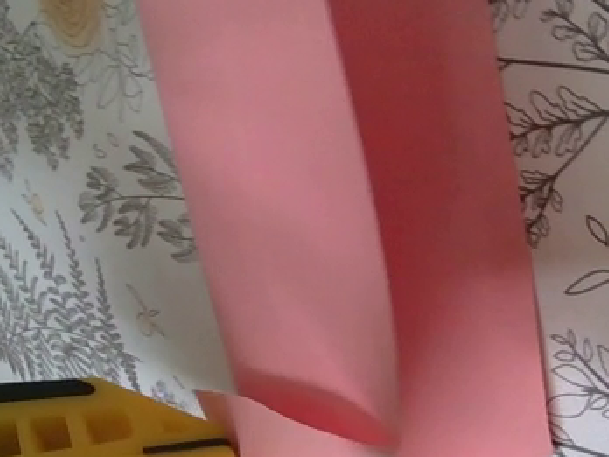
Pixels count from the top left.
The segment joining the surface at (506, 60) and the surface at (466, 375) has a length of 5.1 centimeters.
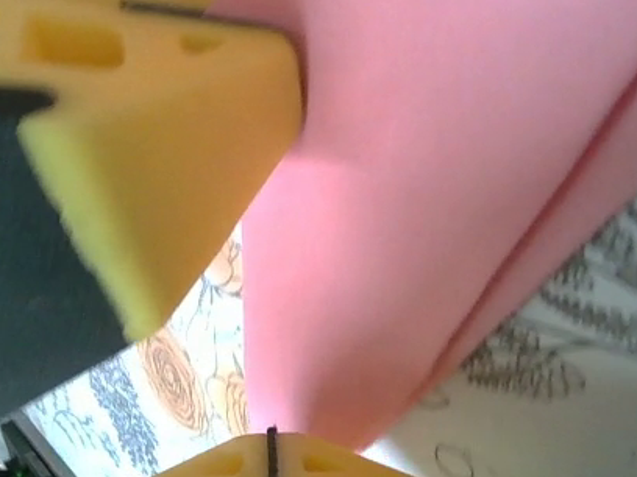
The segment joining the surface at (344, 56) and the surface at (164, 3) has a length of 2.3 centimeters.
